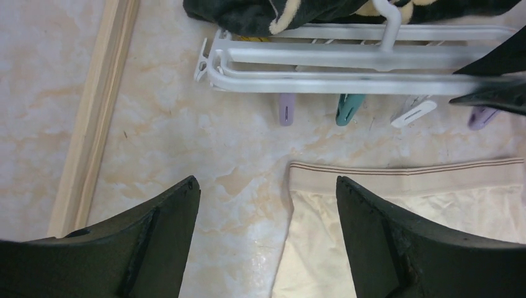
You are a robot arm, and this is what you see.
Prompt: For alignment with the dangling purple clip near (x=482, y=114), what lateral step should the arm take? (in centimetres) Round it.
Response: 25 right

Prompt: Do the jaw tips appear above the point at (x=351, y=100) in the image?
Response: no

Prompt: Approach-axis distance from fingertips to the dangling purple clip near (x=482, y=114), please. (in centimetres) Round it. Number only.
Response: 15

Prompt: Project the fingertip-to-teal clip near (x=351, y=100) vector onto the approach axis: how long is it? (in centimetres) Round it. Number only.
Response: 13

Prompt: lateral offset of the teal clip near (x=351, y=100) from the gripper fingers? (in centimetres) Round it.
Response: 8 right

